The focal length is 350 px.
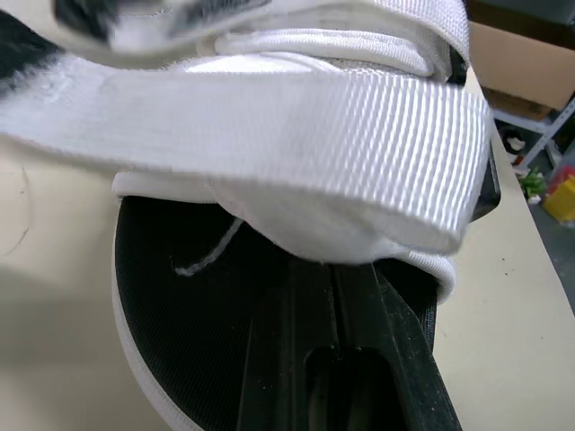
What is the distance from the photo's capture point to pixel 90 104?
0.064 metres

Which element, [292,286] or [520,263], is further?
[520,263]

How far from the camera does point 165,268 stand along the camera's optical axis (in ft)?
0.340

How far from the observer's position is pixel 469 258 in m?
0.146

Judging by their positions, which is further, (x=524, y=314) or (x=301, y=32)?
(x=524, y=314)

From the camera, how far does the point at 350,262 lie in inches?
2.58

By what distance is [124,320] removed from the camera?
3.87 inches

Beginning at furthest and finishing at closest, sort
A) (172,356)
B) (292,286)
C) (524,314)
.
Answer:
(524,314) > (172,356) > (292,286)

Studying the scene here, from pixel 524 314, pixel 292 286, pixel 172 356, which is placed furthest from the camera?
pixel 524 314

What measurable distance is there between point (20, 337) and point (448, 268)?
12.6cm

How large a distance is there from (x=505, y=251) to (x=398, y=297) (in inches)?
4.47

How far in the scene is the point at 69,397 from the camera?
88 mm

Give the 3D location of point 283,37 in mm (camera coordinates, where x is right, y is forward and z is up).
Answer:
(-1, 93, 47)

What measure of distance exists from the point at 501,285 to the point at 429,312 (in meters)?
0.053

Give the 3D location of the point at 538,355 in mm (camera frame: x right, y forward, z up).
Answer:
(86, 120, -48)

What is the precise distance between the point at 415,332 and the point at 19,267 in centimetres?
11.9

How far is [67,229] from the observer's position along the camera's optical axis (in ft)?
0.401

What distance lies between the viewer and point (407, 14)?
91 millimetres

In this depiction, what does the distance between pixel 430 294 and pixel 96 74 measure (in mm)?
105

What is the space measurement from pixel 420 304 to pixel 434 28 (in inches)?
3.02

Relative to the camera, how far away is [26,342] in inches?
3.75

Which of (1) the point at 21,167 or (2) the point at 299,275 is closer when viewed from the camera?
(2) the point at 299,275

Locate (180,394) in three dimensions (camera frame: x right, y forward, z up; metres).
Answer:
(-0.027, 0.086, -0.043)
